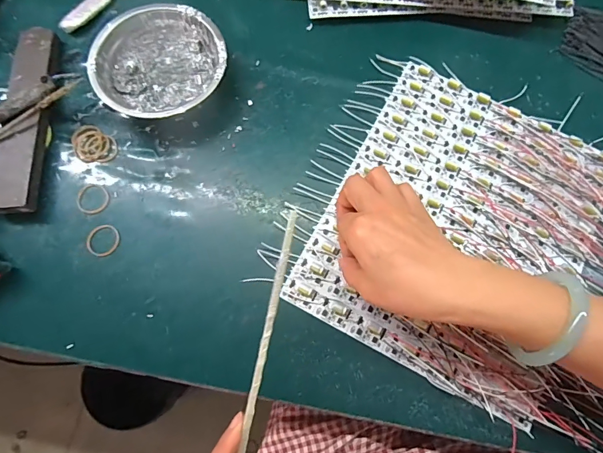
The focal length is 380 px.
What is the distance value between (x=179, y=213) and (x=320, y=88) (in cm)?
19.4

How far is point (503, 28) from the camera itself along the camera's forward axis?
424mm

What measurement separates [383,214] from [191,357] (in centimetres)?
20.7

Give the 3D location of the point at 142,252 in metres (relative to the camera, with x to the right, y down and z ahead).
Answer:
(-0.148, 0.024, 0.364)

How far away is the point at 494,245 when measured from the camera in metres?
0.350

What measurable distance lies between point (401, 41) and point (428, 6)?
49 mm

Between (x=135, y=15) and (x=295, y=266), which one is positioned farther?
(x=135, y=15)

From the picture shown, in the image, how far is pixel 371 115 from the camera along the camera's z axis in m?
0.393

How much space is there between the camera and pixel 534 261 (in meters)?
0.341

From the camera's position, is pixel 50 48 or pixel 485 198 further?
pixel 50 48

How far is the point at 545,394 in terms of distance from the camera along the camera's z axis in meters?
0.313

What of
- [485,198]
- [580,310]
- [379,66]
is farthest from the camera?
[379,66]

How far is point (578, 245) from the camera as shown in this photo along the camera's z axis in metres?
0.348

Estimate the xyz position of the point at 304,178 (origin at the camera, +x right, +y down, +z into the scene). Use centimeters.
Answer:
(0.3, -4.7, 37.6)

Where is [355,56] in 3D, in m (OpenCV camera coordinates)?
(0.060, -0.186, 0.411)

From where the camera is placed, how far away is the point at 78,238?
368 mm

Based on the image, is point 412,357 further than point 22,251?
No

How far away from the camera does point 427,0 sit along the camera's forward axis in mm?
407

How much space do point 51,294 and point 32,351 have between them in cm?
5.0

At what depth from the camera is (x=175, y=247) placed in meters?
0.363

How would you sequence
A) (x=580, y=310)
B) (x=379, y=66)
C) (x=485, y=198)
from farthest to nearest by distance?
(x=379, y=66)
(x=485, y=198)
(x=580, y=310)

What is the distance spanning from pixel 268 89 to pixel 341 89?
0.078 m

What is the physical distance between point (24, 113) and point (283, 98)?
0.246 meters
